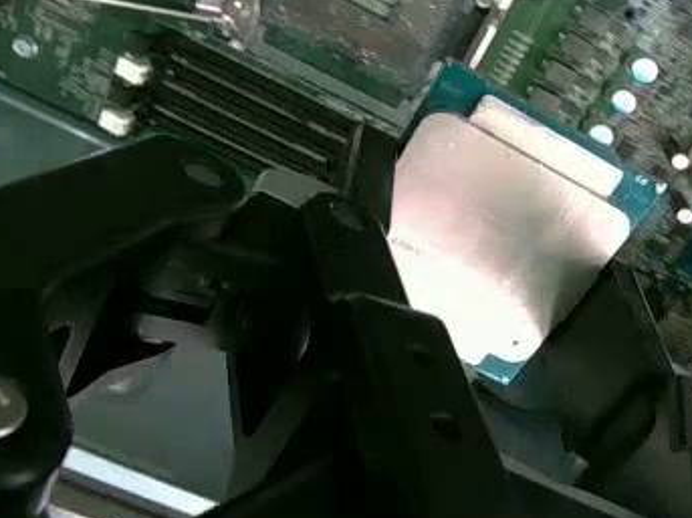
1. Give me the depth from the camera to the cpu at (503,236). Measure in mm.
143 millimetres.
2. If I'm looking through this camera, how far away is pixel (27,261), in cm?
8.1 centimetres.
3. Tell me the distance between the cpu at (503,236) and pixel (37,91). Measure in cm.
22.0 centimetres.
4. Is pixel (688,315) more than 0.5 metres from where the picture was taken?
No.
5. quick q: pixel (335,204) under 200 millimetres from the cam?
Yes.
